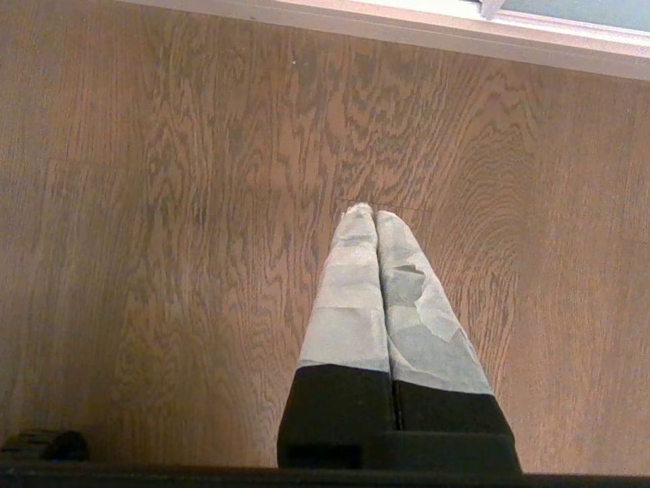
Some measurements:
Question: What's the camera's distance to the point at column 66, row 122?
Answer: ~0.61 m

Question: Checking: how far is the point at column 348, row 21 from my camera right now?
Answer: ~0.58 m

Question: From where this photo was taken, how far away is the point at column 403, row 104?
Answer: ~0.61 m

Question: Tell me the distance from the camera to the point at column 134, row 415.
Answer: ~0.62 m

